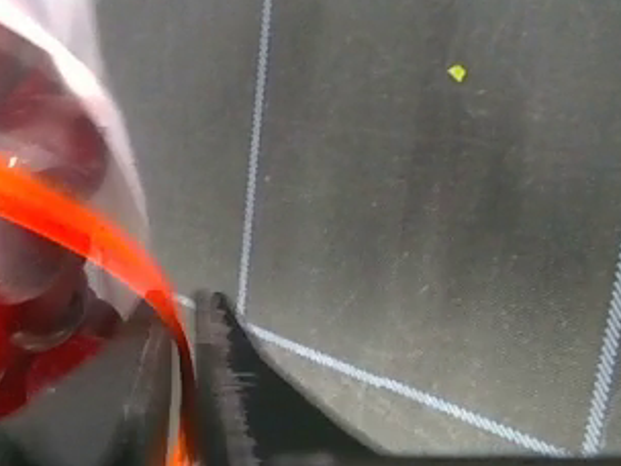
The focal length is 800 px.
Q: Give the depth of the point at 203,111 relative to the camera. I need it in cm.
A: 25.4 centimeters
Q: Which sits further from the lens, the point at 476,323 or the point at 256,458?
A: the point at 476,323
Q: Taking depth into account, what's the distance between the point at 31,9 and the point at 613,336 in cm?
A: 23.3 centimeters
